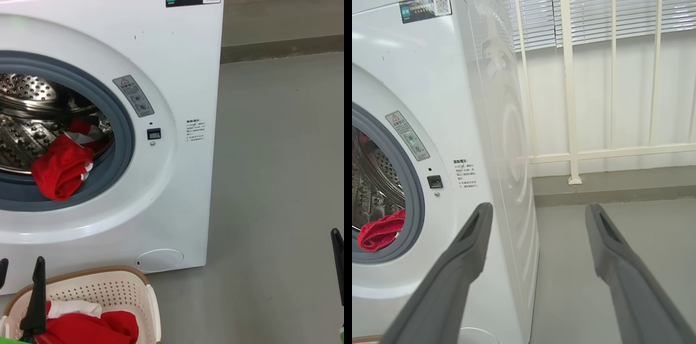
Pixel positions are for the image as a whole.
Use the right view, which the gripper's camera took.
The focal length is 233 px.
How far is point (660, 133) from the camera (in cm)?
116.4
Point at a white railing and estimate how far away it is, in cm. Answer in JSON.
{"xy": [655, 144], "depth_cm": 114.1}
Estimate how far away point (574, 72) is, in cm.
108.2
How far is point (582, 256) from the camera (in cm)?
79.1
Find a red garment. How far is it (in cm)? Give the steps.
Location: (381, 231)
Edge pixels: (378, 220), (389, 245)
Size in the image = √((389 - 378)² + (245 - 220)²) = 27 px
True size ≈ 5.4 cm
Depth = focal length · true size / size in the image = 233 · 5.4 / 27 = 46.6 cm
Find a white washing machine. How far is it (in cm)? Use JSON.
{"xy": [455, 72], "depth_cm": 30.0}
